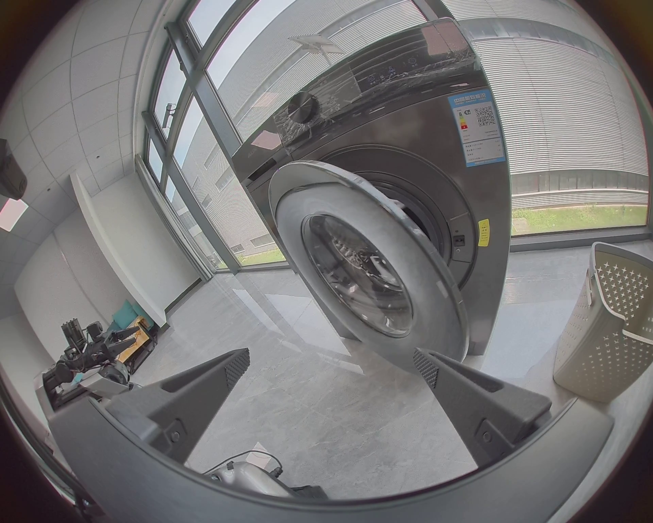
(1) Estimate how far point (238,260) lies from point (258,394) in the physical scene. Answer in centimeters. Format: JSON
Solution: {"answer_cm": 211.7}
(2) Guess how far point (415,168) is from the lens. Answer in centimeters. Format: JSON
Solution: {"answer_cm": 25.2}
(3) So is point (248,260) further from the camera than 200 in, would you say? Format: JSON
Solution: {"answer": false}
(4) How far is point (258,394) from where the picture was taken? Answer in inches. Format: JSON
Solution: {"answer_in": 27.0}
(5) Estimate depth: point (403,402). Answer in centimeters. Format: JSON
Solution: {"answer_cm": 44.8}
